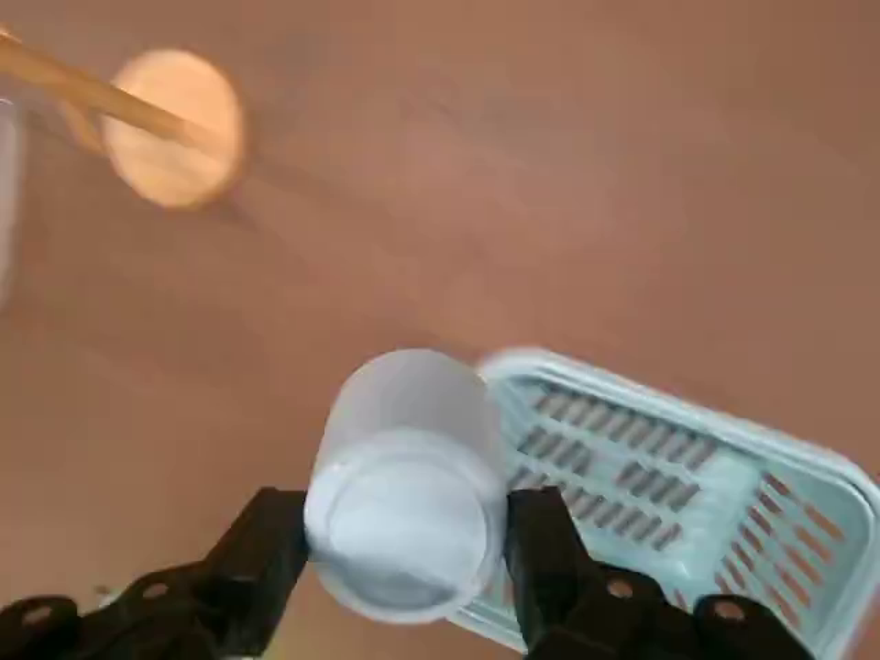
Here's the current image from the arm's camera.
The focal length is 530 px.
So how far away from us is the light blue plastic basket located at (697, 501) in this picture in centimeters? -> 47.5
